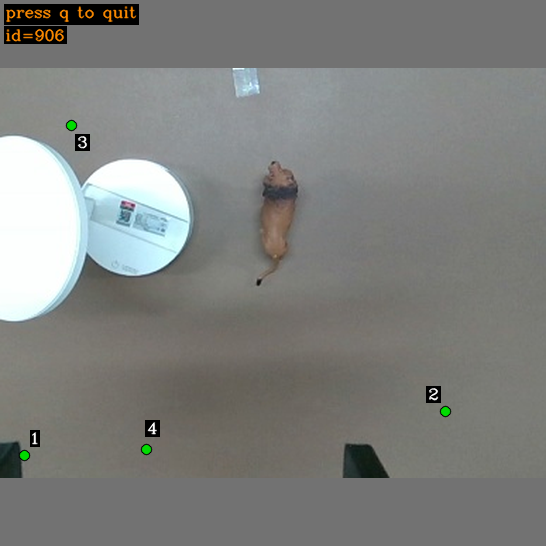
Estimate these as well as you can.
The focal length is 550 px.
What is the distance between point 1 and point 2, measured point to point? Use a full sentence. The actual distance between point 1 and point 2 is close to 470mm.
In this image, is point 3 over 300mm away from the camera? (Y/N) Y
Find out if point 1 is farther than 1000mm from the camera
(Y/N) N
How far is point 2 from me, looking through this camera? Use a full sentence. Point 2 appears at a camera distance of 614mm.
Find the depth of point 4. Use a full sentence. In camera coordinates, point 4 has a depth of 608mm.
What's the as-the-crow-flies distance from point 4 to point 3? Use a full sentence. Between point 4 and point 3, the distance is 362mm.
